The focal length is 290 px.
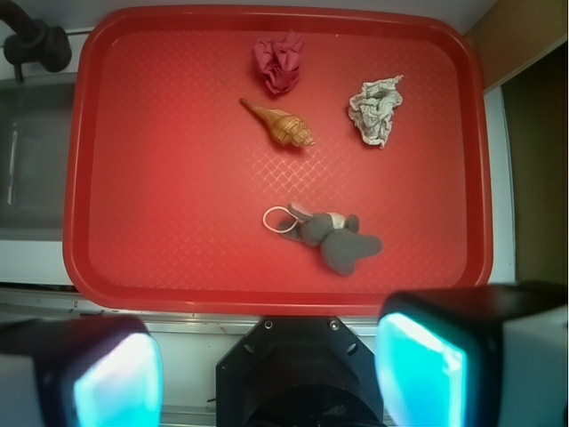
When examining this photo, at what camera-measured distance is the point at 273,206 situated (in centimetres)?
27.7

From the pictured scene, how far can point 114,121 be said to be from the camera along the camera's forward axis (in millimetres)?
279

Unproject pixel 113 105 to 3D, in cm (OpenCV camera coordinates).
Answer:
(-15.5, -11.1, 28.1)

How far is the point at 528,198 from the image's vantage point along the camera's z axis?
26.9 centimetres

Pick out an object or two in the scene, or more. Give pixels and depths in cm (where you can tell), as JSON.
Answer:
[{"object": "red tray", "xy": [80, 249], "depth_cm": 26.3}, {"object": "black angular mount", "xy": [298, 366]}]

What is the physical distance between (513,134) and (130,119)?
1.282 ft

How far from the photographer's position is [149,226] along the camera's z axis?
10.71 inches

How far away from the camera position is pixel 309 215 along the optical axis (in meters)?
0.255

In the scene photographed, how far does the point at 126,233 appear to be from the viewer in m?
0.271

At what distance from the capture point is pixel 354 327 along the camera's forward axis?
0.268 meters

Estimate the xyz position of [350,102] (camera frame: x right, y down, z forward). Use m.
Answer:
(0.077, -0.110, 0.276)

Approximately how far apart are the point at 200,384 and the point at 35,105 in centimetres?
32.5

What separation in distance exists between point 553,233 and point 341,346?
0.219 meters

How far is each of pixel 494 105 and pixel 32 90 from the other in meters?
0.491

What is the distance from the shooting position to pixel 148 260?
0.269 metres
